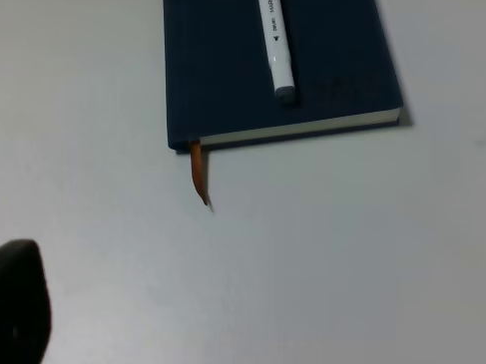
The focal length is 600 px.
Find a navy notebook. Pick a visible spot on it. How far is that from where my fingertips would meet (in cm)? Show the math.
Where the fingertips would meet: pixel (290, 275), depth ~ 12.4 cm
Navy notebook: pixel (223, 104), depth ~ 40.2 cm
Ahead = object depth - fingertip depth = 40.2 - 12.4 = 27.8 cm
Right of the fingertips ~ -3.7 cm
Down from the fingertips ~ -4.6 cm
Straight-line distance = sqrt(ahead**2 + right**2 + down**2) = sqrt(27.8**2 + (-3.7)**2 + (-4.6)**2) = 28.4 cm
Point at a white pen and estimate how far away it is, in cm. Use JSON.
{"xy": [273, 27], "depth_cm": 41.8}
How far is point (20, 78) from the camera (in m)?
0.450
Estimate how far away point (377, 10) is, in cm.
46.2
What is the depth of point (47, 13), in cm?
48.4
